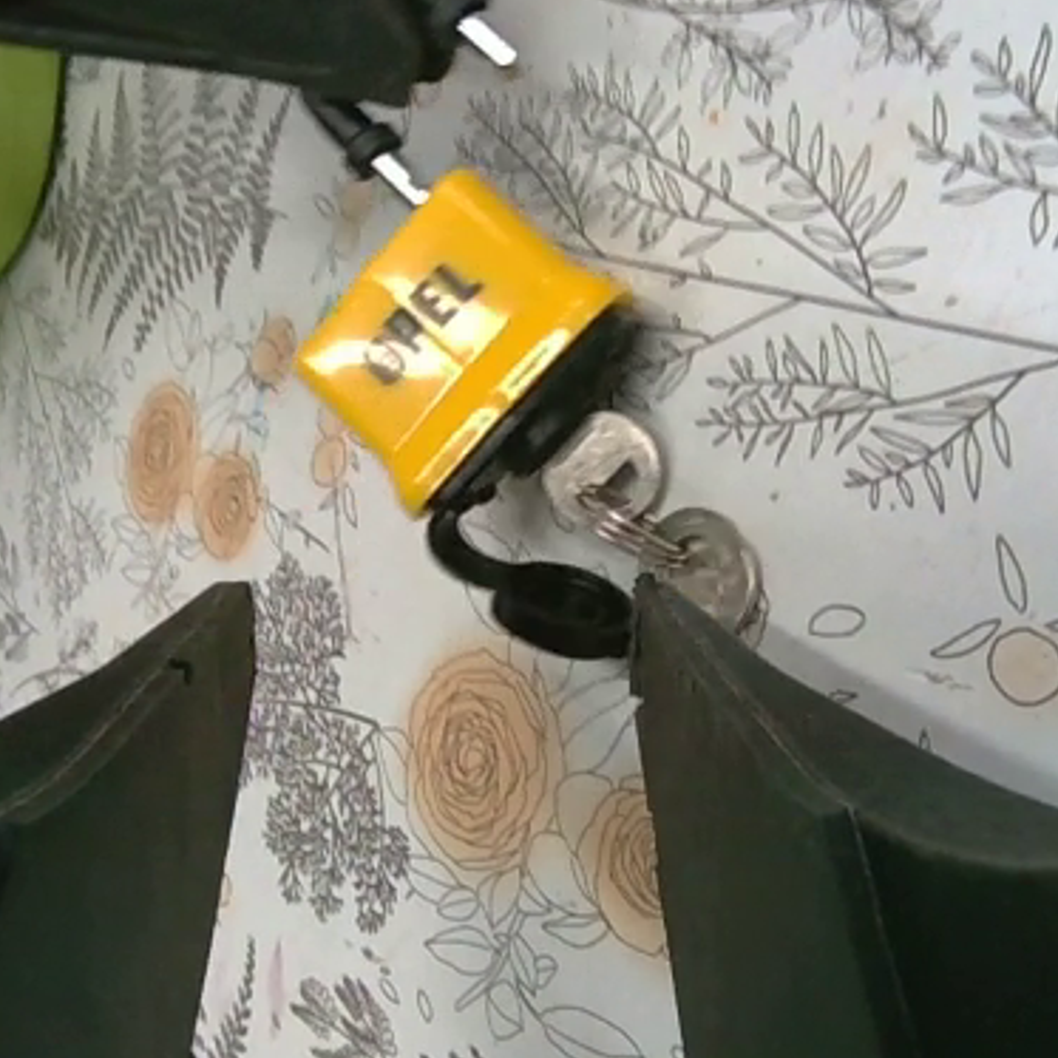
Prompt: need width of the yellow padlock
Roughly is fine.
Response: Edge to edge, the yellow padlock spans 41 millimeters.

Prompt: What's the distance from my viewpoint to the yellow padlock? Roughly is fine.
Response: The estimated depth of the yellow padlock from the camera is 171 millimeters.

